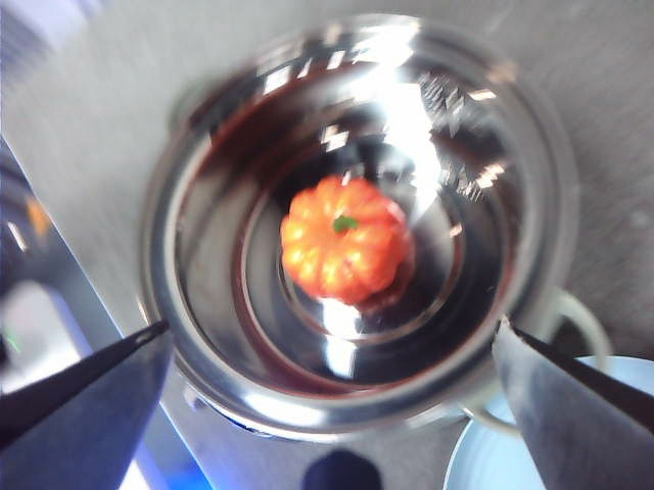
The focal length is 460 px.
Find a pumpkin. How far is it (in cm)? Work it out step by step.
Location: (345, 245)
Opposite edges: (311, 295), (373, 186)
Span in pixels = √((373 − 311)² + (295 − 186)²) = 125 px
True span ≈ 7.8 cm
Depth = focal length × true span / span in pixels = 460 × 7.8 / 125 = 28.7 cm
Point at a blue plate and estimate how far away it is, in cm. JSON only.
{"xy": [488, 459], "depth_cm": 29.9}
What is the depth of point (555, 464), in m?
0.087
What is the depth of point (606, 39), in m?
0.375
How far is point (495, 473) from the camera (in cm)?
29.6
